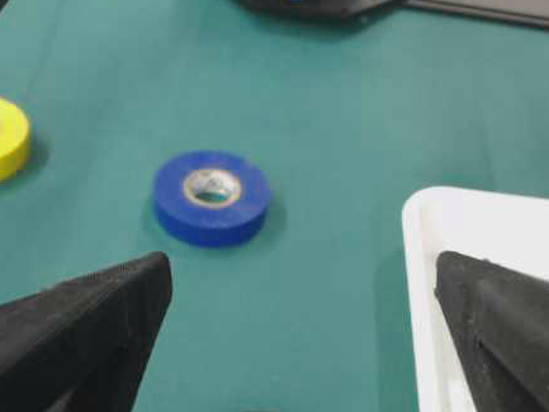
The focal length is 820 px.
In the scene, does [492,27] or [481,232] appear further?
[492,27]

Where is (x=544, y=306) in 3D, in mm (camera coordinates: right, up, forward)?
(37, -14, 112)

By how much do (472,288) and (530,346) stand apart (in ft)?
0.088

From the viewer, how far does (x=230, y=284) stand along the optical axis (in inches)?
19.13

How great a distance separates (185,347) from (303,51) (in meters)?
0.326

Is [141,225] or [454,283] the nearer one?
[454,283]

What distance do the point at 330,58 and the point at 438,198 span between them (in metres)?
0.224

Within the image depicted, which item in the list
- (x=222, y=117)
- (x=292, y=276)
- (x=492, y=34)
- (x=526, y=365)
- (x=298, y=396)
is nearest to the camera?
(x=526, y=365)

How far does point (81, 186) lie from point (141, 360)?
0.409 meters

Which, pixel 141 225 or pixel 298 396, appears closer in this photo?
pixel 298 396

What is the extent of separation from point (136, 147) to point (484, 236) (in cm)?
24.1

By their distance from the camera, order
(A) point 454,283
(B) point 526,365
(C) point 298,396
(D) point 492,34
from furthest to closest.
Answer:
(D) point 492,34
(C) point 298,396
(A) point 454,283
(B) point 526,365

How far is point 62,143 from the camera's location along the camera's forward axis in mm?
560

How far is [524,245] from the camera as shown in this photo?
0.519m

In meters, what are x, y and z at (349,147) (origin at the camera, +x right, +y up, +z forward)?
(0.055, 0.043, 0.600)

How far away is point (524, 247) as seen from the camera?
52.0 cm

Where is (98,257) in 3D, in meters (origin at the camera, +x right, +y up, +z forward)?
(-0.104, -0.031, 0.488)

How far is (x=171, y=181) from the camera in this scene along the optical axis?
516mm

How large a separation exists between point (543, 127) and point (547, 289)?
56.7cm

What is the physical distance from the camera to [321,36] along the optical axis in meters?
0.712

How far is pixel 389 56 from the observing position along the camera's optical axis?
703 mm

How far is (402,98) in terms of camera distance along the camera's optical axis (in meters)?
0.658

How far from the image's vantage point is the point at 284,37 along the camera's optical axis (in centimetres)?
70.2
